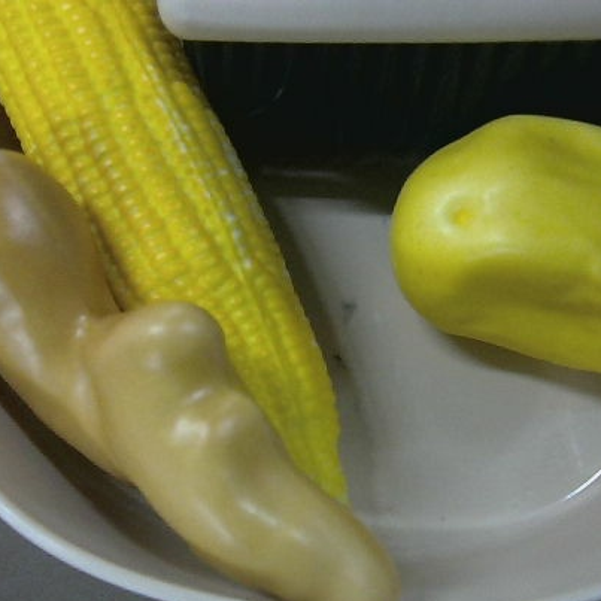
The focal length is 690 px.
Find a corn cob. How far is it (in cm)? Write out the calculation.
Position in the image: (99, 93)
Endpoints: (109, 277), (256, 202)
Size in pixels = √((256 - 109)² + (277 - 202)²) = 165 px
True size ≈ 4.1 cm
Distance = focal length × true size / size in pixels = 690 × 4.1 / 165 = 17.1 cm
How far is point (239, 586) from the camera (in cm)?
14.2
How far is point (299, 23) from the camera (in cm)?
15.7
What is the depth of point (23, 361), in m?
0.152
